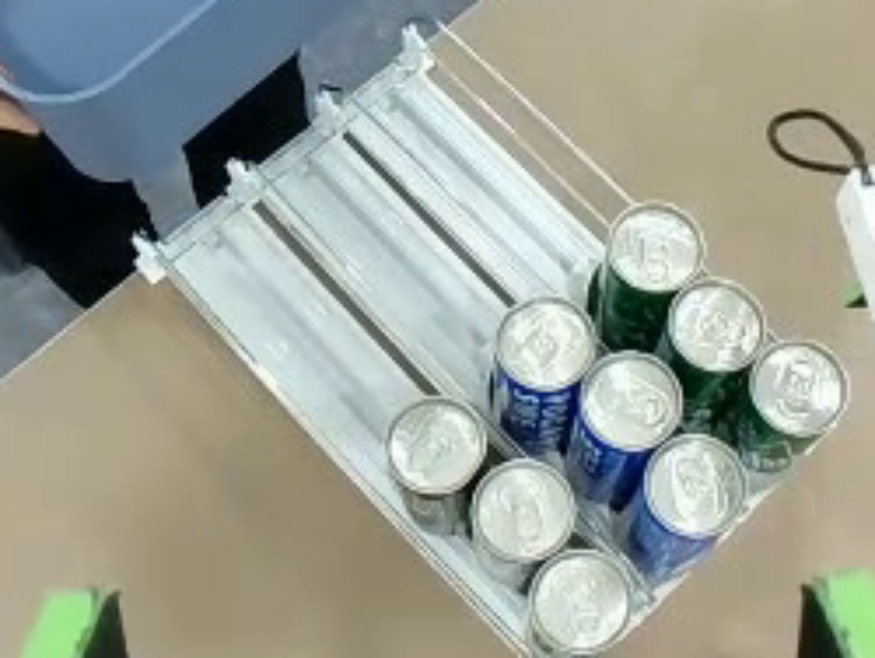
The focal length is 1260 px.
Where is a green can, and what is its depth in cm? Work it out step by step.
Position in the image: (715, 334)
Edge pixels: (665, 334), (743, 373)
Apparent span = √((743 - 665)² + (373 - 334)²) = 87 px
Physical span ≈ 4.5 cm
Distance from the camera = focal length · physical span / apparent span = 1260 · 4.5 / 87 = 65.2 cm
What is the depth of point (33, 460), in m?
0.74
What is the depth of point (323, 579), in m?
0.72
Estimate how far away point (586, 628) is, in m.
0.59
